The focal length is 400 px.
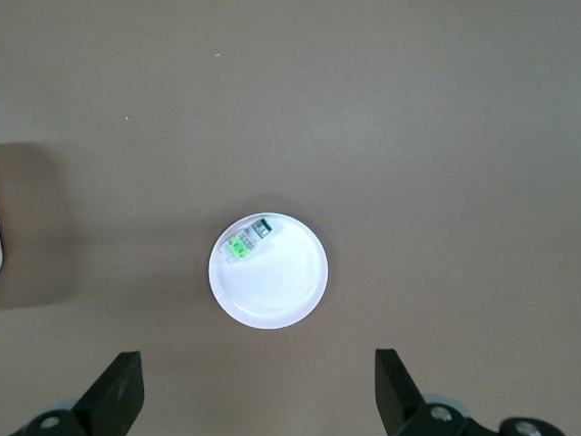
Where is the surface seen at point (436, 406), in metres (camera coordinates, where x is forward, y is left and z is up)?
(0.108, -0.040, -0.052)

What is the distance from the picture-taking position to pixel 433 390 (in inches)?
26.08

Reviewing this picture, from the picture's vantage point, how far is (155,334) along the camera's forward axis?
635 millimetres

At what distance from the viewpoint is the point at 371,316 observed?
2.109ft

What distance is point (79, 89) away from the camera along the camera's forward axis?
58.4cm

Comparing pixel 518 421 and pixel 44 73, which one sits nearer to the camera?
pixel 518 421

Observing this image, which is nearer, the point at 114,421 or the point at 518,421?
the point at 518,421

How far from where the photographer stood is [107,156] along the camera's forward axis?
0.598 metres

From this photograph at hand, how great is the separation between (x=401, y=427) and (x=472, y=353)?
0.629 m

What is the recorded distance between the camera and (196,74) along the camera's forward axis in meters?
0.587

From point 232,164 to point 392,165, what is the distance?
0.812ft

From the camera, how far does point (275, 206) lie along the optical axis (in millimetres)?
616

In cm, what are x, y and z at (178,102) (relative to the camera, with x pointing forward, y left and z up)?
(59.1, 17.0, 17.4)

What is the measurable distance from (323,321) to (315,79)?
380 millimetres

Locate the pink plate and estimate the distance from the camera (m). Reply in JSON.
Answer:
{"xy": [283, 285], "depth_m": 0.629}

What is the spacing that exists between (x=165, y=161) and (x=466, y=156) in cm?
46.4

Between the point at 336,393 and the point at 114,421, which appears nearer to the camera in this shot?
the point at 114,421

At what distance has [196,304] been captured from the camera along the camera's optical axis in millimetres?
632
